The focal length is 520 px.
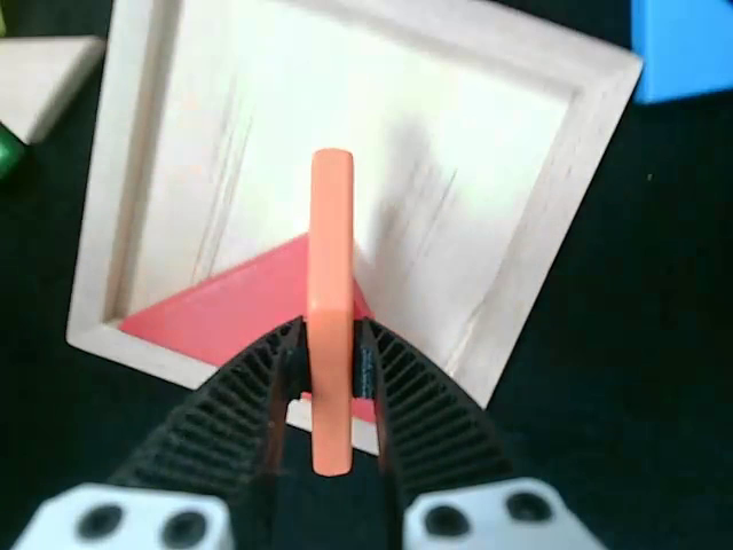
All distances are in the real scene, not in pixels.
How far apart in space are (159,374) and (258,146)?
7.4 centimetres

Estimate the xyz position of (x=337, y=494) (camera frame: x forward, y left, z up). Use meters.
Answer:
(0.167, 0.007, -0.073)

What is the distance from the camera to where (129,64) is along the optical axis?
134 millimetres

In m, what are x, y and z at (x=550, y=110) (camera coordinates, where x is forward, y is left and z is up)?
(0.128, -0.047, 0.038)

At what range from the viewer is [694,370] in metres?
0.146

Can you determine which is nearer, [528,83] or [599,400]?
[528,83]

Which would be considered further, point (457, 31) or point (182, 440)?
point (457, 31)

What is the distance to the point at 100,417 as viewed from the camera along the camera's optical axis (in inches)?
6.57

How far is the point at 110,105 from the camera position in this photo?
137 millimetres

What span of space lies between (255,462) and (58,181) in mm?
108

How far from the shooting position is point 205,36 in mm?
135

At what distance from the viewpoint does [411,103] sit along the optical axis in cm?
13.1

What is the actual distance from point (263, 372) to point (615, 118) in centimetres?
10.0

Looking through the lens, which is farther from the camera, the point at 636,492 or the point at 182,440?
the point at 636,492

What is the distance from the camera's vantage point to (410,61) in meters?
0.129

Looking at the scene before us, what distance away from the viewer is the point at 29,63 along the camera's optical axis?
0.450ft

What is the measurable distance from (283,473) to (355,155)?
10.3cm
